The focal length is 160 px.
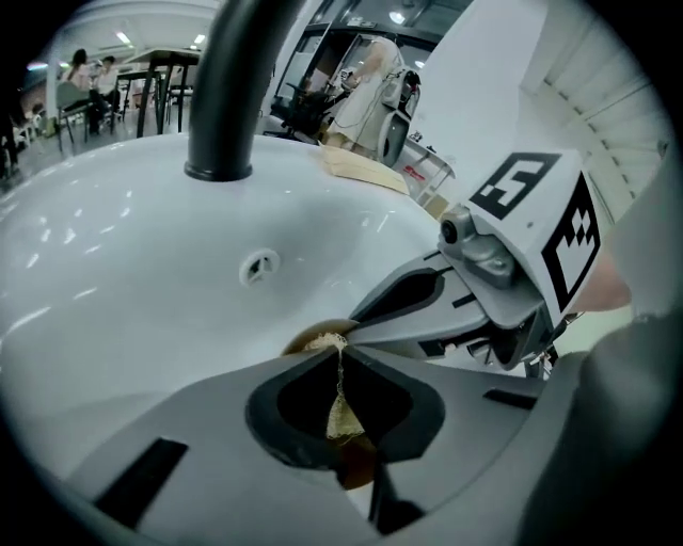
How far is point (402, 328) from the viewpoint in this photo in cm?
9.4

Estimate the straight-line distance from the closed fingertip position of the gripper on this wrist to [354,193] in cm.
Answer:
15.1

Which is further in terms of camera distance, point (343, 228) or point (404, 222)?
point (404, 222)

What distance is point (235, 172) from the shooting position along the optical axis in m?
0.080

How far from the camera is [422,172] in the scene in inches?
59.67

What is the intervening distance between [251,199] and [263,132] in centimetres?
288.2

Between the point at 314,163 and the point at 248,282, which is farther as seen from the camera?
the point at 314,163

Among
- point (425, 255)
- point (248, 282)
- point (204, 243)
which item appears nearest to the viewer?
point (204, 243)

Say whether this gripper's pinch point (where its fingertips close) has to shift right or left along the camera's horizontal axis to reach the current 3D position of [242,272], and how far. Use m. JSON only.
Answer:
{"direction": "left", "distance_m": 0.065}

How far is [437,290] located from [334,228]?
98 mm

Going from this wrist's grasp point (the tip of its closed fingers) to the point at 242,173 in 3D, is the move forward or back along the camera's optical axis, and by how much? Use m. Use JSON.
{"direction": "back", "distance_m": 0.025}

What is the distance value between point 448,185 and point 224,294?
8.065 ft

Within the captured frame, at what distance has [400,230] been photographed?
0.201 meters

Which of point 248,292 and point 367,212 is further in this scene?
point 367,212

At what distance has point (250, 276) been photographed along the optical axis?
9.1 centimetres

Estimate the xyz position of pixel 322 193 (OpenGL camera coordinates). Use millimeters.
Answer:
(-16, 68, -136)

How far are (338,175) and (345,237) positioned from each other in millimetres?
76

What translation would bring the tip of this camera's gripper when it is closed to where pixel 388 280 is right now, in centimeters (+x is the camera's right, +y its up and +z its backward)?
(3.7, 4.3, -3.3)

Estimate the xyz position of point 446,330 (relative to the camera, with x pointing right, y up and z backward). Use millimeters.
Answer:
(59, -34, -76)

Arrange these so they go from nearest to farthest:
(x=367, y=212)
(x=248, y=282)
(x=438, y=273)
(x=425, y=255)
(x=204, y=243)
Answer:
(x=204, y=243)
(x=248, y=282)
(x=438, y=273)
(x=425, y=255)
(x=367, y=212)

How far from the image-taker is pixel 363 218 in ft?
0.565

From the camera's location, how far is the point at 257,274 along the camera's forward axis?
9.6 cm

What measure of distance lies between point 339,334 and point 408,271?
80 millimetres

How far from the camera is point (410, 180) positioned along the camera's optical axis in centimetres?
132.8

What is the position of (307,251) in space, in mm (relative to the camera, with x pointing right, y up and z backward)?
(-25, 14, -125)

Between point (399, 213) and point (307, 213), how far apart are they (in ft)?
0.480

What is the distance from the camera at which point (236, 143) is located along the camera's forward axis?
0.070 meters
